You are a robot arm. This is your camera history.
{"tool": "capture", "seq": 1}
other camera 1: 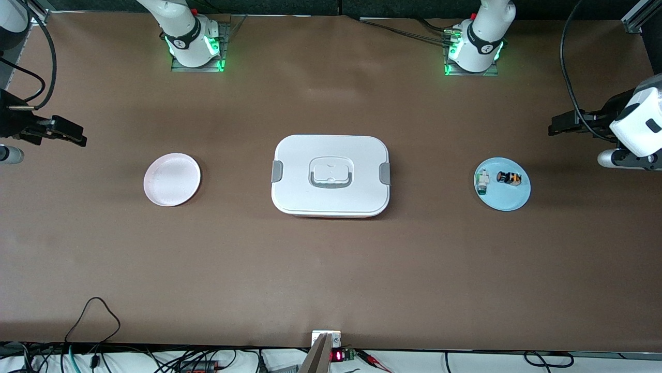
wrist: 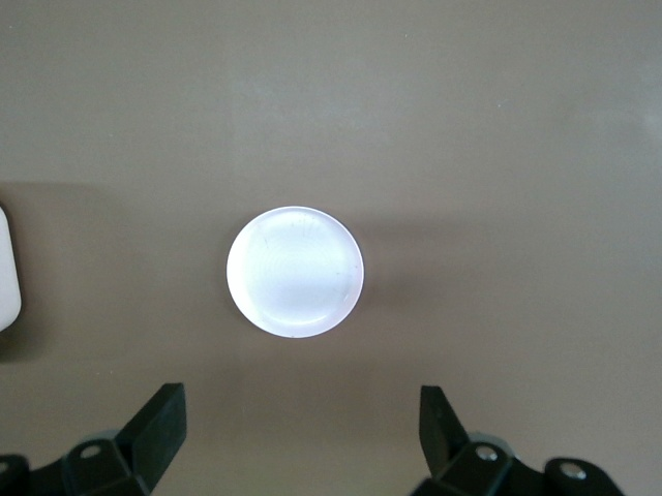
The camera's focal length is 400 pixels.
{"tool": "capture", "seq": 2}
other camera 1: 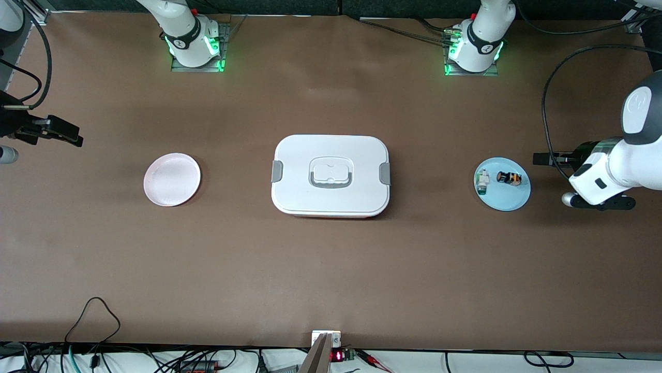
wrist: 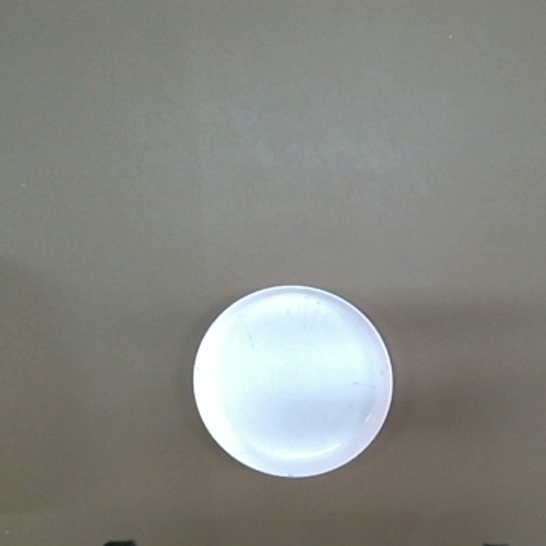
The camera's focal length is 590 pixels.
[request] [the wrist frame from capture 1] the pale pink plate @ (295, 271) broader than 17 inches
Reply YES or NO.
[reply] NO
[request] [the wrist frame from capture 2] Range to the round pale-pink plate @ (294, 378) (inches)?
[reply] 22.0
